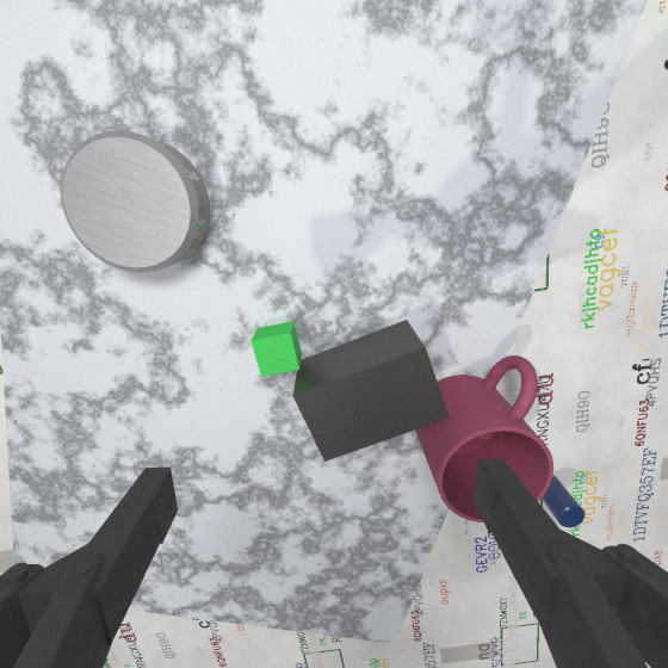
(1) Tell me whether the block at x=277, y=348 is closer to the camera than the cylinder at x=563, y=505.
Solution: yes
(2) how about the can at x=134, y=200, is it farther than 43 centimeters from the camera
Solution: no
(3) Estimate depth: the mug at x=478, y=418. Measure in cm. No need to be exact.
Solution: 27 centimeters
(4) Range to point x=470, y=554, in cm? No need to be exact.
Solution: 39 centimeters
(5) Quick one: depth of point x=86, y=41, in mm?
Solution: 245 millimeters
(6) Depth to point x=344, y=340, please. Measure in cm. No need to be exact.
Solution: 31 centimeters
